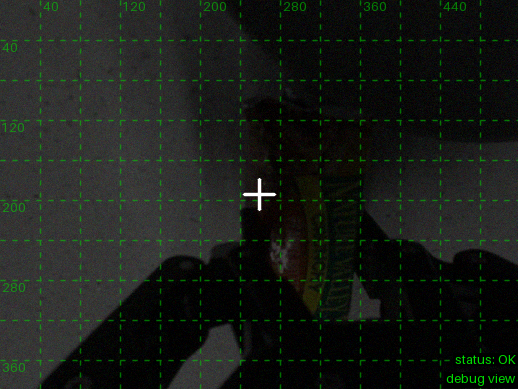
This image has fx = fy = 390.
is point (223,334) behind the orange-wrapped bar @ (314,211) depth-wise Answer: Yep
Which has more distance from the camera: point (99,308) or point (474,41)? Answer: Point (99,308)
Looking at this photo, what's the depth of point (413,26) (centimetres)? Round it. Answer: 15 cm
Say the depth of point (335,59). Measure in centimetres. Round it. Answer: 14 cm
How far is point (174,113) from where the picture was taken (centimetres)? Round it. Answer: 16 cm
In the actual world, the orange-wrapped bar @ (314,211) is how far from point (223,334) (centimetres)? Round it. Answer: 11 cm
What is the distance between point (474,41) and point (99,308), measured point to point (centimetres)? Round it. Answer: 20 cm
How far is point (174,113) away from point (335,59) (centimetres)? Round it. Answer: 6 cm
